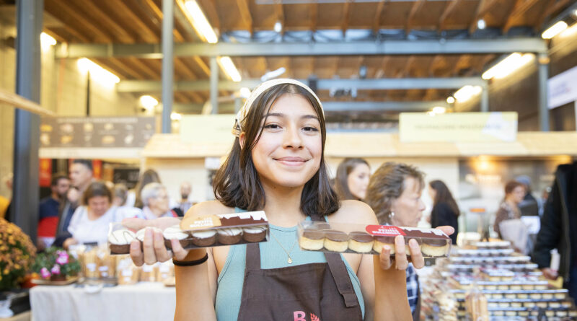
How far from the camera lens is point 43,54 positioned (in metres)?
9.13

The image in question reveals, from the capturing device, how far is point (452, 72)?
12.8m

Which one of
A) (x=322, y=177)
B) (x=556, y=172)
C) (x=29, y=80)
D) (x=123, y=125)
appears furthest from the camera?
(x=123, y=125)

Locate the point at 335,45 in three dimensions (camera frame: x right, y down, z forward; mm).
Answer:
(1105, -2725, 9320)

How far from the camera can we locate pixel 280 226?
1.18 metres

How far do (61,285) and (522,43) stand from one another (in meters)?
10.3

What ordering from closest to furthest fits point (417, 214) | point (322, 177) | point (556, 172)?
point (322, 177)
point (417, 214)
point (556, 172)

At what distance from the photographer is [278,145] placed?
3.49 feet

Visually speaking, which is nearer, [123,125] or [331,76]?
[123,125]

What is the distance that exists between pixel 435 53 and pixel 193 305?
9.63 meters

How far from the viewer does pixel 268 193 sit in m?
1.23

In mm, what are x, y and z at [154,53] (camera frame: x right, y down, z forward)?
(-3395, -2709, 9953)

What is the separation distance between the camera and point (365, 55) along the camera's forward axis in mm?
9484

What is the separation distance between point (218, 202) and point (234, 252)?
21cm

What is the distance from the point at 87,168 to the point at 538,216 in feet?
21.6

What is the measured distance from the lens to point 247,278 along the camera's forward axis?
3.41 ft

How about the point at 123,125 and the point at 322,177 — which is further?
the point at 123,125

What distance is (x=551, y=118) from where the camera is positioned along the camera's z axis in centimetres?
1002

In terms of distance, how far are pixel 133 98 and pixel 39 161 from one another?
9.46m

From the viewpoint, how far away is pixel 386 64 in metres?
12.2

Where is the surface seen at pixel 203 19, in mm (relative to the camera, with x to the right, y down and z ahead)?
(-1761, -2922, 8148)

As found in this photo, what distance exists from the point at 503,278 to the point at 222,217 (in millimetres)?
2118
